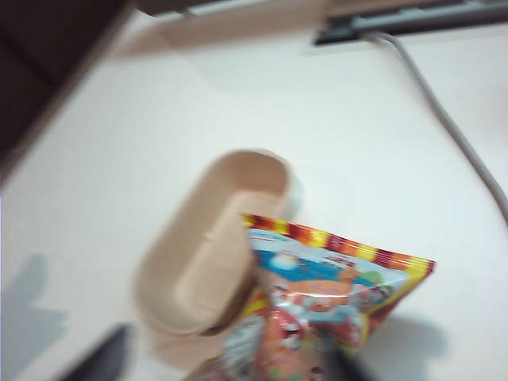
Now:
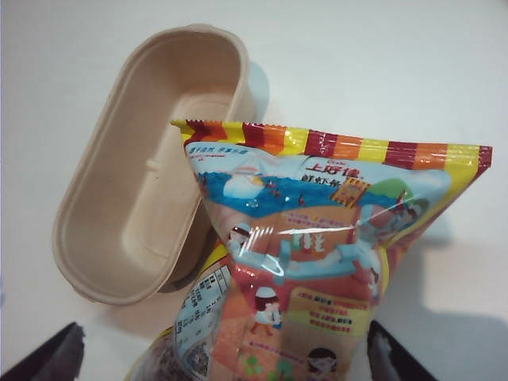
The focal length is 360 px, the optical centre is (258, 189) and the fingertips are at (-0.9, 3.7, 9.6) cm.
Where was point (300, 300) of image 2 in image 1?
[311, 335]
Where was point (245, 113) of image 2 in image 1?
[288, 212]
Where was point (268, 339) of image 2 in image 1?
[290, 356]
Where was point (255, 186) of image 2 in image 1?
[291, 263]
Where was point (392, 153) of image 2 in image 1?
[376, 256]
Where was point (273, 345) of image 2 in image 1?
[292, 360]
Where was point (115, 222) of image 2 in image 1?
[173, 276]
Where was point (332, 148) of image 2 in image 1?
[341, 246]
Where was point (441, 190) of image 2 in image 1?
[402, 283]
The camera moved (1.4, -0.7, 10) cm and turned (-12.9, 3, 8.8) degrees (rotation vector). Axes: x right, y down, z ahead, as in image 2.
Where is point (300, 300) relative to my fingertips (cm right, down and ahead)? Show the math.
In image 1: (311, 335)
Lens distortion: small
Without the rotation = (311, 335) rotated by (12.9, -3, -8.8) degrees = (304, 239)
Shift in y = 239 − 300 = -61 px
Pixels from centre = 239 − 189 = 50 px
Depth = (focal length × move down − pixels from centre × move ahead) / shift = (360 × (-0.7) − 50 × 10) / (-61) = (-252 − 500) / (-61) = -752 / (-61) = 12.3 cm
Right of the camera = (x − centre x) × depth / focal length = (300 − 258) × 12.3 / 360 = 1.4 cm
Down from the camera = (y − centre y) × depth / focal length = (300 − 189) × 12.3 / 360 = 3.8 cm
Offset = (right, down, depth) − fingertips = (1.4, 3.8, 12.3) − (-0.9, 3.7, 9.6) = (2.3, 0.1, 2.7) cm
Would the fingertips close on that exact spot? no
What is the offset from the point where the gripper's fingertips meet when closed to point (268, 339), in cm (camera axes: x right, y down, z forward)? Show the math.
In image 1: (290, 356)
Lens distortion: small
Without the rotation = (290, 356) rotated by (12.9, -3, -8.8) degrees = (287, 260)
Shift in y = 260 − 339 = -79 px
Pixels from centre = 260 − 189 = 71 px
Depth = (focal length × move down − pixels from centre × move ahead) / shift = (360 × (-0.7) − 71 × 10) / (-79) = (-252 − 710) / (-79) = -962 / (-79) = 12.2 cm
Right of the camera = (x − centre x) × depth / focal length = (268 − 258) × 12.2 / 360 = 0.3 cm
Down from the camera = (y − centre y) × depth / focal length = (339 − 189) × 12.2 / 360 = 5.1 cm
Offset = (right, down, depth) − fingertips = (0.3, 5.1, 12.2) − (-0.9, 3.7, 9.6) = (1.2, 1.4, 2.6) cm
Would the fingertips close on that exact spot? no
